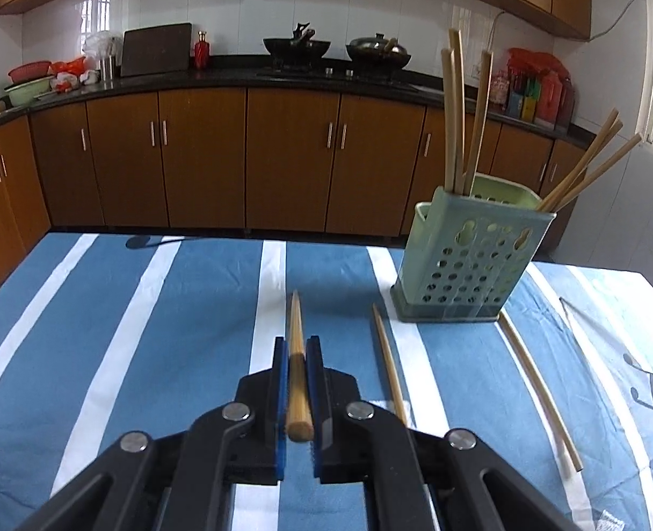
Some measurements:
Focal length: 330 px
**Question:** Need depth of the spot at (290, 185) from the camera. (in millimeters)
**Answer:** 1441 mm

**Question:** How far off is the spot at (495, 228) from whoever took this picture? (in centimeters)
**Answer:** 26.5 cm

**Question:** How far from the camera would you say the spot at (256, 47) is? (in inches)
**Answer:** 59.4 in

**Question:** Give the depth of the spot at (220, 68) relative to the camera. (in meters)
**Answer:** 1.460 m

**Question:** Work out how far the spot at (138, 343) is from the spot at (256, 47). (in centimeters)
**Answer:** 180.3 cm

